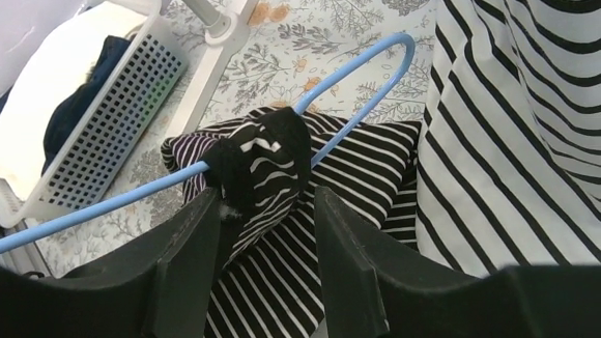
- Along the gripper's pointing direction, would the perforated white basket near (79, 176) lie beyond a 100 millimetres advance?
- Yes
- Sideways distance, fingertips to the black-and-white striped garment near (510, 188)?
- 162 millimetres right
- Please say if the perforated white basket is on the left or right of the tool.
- Left
